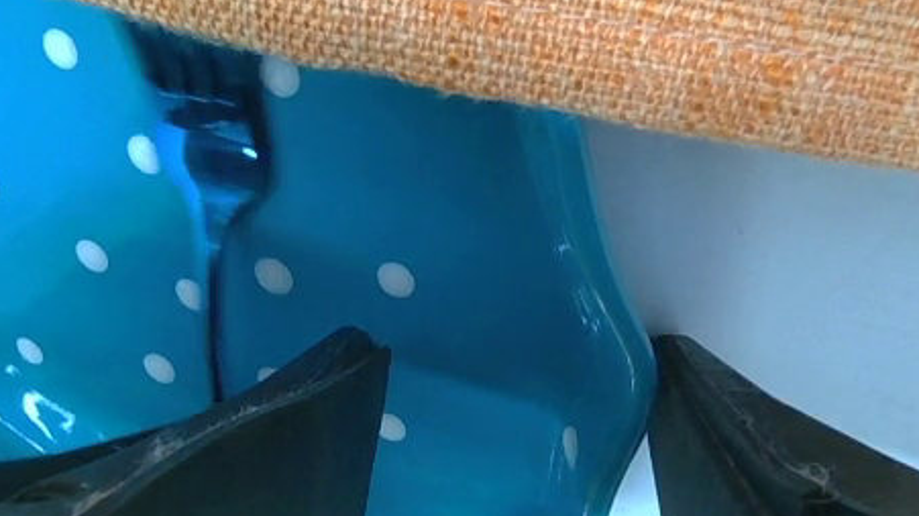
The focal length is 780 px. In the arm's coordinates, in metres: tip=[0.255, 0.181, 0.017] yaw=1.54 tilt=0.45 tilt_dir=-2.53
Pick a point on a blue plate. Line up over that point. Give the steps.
Blue plate: pixel (58, 282)
Where the gripper would land: (516, 346)
Error right in the image ≈ -0.099 m
Error up in the image ≈ 0.002 m
Image right, in the arm's axes = (cos(yaw), sin(yaw)) = (cos(1.54), sin(1.54)) = (0.031, 1.000)
Image up, in the arm's axes = (-sin(yaw), cos(yaw)) = (-1.000, 0.031)
Move = error right · image right + error up · image up = -0.099 · (0.031, 1.000) + 0.002 · (-1.000, 0.031) = (-0.005, -0.099) m
Target = tip + move = (0.255, 0.181) + (-0.005, -0.099) = (0.250, 0.082) m
Length of the move = √((-0.005)² + (-0.099)²) = 0.099 m
Lined up before moving (within 0.02 m)? 0.099 ≥ 0.02, so no
